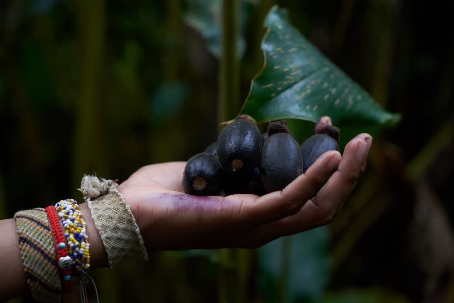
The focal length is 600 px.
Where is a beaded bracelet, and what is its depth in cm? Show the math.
Pixel: (61, 249)
Endpoints: (51, 205), (70, 292)
Size in the image = √((70 - 51)² + (292 - 205)²) = 89 px
Physical size ≈ 5.7 cm
Depth = focal length × physical size / size in the image = 600 × 5.7 / 89 = 38.4 cm
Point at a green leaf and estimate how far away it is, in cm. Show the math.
Pixel: (306, 83)
Endpoints: (264, 54), (392, 124)
Size in the image = √((392 - 264)² + (124 - 54)²) = 146 px
Physical size ≈ 11.4 cm
Depth = focal length × physical size / size in the image = 600 × 11.4 / 146 = 46.8 cm
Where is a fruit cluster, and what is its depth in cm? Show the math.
Pixel: (255, 159)
Endpoints: (183, 178), (337, 137)
Size in the image = √((337 - 183)² + (178 - 137)²) = 159 px
Physical size ≈ 10.9 cm
Depth = focal length × physical size / size in the image = 600 × 10.9 / 159 = 41.1 cm
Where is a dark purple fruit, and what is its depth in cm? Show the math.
Pixel: (280, 161)
Endpoints: (273, 191), (286, 133)
Size in the image = √((286 - 273)² + (191 - 133)²) = 59 px
Physical size ≈ 3.9 cm
Depth = focal length × physical size / size in the image = 600 × 3.9 / 59 = 39.7 cm
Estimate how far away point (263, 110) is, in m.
0.44
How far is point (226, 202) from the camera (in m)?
0.38
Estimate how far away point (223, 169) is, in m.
0.42
